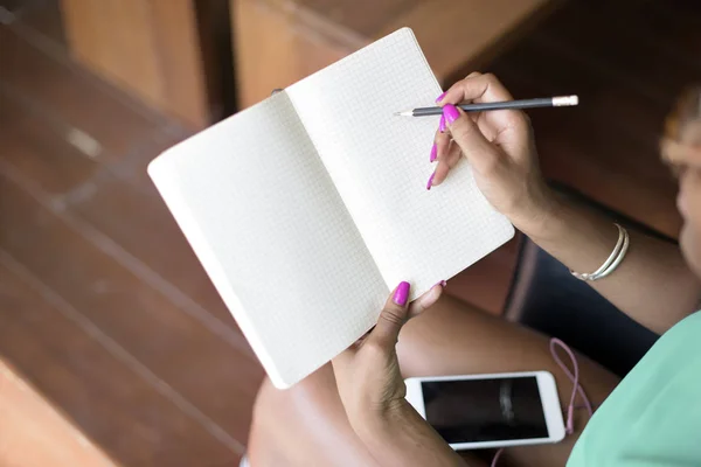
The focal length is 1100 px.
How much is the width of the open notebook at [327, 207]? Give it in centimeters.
24.5

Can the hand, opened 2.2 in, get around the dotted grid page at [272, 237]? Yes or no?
no

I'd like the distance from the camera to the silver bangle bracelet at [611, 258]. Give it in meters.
0.987

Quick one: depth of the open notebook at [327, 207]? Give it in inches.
35.4

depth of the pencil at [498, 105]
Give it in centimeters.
91.2

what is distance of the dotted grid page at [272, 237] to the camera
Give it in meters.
0.879

